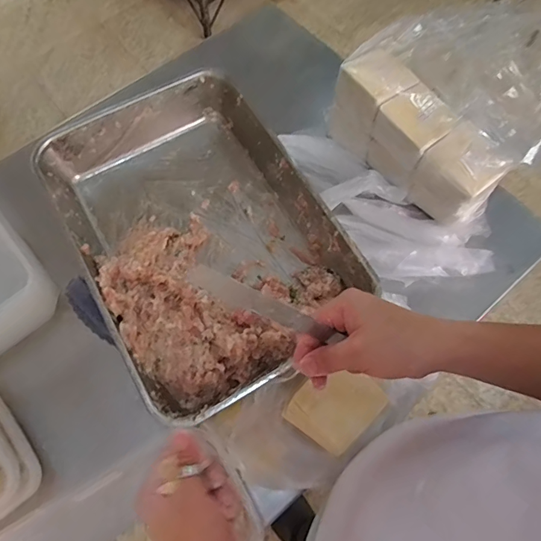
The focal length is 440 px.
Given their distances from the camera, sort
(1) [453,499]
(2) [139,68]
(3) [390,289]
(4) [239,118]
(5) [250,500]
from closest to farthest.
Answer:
(1) [453,499] → (5) [250,500] → (3) [390,289] → (4) [239,118] → (2) [139,68]

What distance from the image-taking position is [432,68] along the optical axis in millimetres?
682

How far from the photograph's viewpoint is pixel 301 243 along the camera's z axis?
702mm

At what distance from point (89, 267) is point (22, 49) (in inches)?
84.94

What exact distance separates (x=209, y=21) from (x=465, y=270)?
6.292 ft

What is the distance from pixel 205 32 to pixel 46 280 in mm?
1881

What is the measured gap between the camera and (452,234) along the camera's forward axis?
0.675 metres

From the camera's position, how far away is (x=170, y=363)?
1.907 feet

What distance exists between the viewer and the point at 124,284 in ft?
1.980

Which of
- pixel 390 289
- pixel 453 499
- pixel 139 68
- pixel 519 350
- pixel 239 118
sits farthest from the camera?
pixel 139 68

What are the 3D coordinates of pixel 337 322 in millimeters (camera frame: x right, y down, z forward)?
(62, 49, 413)

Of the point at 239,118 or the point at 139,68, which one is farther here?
the point at 139,68

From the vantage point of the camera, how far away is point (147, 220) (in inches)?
28.27

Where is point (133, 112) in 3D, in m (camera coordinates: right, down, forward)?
(-0.220, -0.253, 0.708)

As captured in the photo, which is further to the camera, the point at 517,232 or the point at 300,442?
the point at 517,232

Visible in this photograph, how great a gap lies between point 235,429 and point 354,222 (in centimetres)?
35.0

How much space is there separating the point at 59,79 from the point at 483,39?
2.074 meters

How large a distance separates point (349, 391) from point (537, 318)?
54.81 inches

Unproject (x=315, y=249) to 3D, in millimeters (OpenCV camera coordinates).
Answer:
(69, -33, 679)

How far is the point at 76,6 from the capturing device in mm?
2248

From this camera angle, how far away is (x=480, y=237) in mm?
707

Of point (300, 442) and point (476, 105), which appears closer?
point (300, 442)

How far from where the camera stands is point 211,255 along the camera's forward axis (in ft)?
2.300
